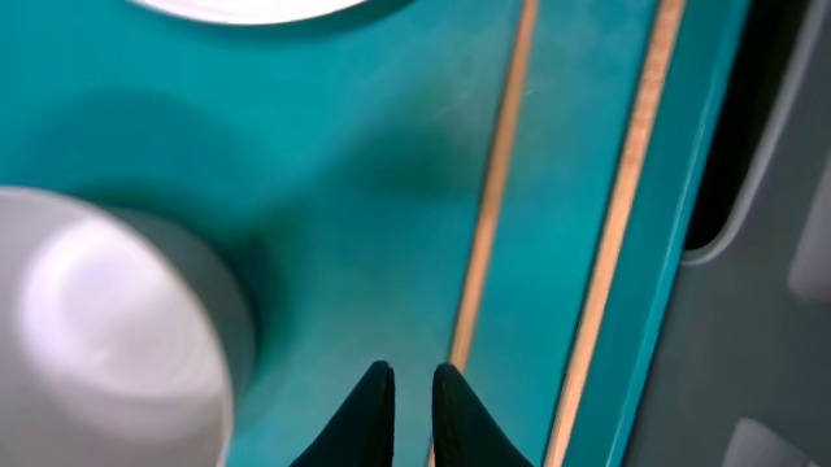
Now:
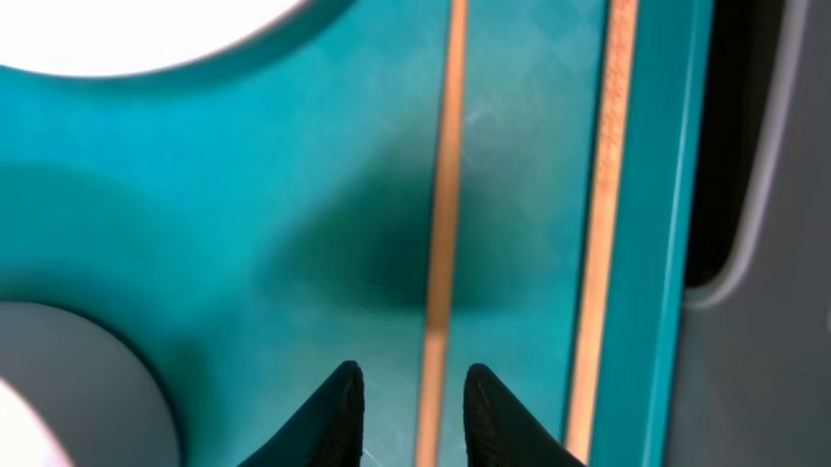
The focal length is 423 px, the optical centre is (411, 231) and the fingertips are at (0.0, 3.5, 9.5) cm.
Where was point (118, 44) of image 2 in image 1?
out of view
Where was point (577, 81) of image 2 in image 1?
[620, 71]
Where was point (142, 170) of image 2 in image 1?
[230, 102]
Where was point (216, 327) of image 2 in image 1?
[284, 213]
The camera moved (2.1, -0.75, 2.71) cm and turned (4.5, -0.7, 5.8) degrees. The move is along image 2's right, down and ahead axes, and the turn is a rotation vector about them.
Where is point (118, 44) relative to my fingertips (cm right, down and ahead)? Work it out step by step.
Same point in image 1: out of view, so can't triangulate
Estimated depth ≈ 11.4 cm
Right of the camera = (x − centre x) × depth / focal length = (118 − 411) × 11.4 / 423 = -7.9 cm
Down from the camera = (y − centre y) × depth / focal length = (44 − 231) × 11.4 / 423 = -5.0 cm
Offset = (right, down, depth) − fingertips = (-7.9, -5.0, 11.4) − (0.0, 3.5, 9.5) = (-7.9, -8.5, 1.9) cm
Between the fingers? no
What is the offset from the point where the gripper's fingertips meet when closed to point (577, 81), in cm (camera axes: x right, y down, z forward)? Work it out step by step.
Same point in image 1: (620, 71)
Lens distortion: small
Without the rotation = (620, 71) rotated by (-4.5, 0.7, -5.8) degrees = (605, 87)
Parallax in x = 605 − 577 = 28 px
Pixels from centre = 605 − 411 = 194 px
Depth = (focal length × move right − pixels from centre × move ahead) / parallax = (423 × 2.1 − 194 × 2.71) / 28 = (888.3 − 525.74) / 28 = 362.56 / 28 = 12.9 cm
Right of the camera = (x − centre x) × depth / focal length = (577 − 411) × 12.9 / 423 = 5.1 cm
Down from the camera = (y − centre y) × depth / focal length = (81 − 231) × 12.9 / 423 = -4.6 cm
Offset = (right, down, depth) − fingertips = (5.1, -4.6, 12.9) − (0.0, 3.5, 9.5) = (5.1, -8.1, 3.4) cm
Between the fingers? no
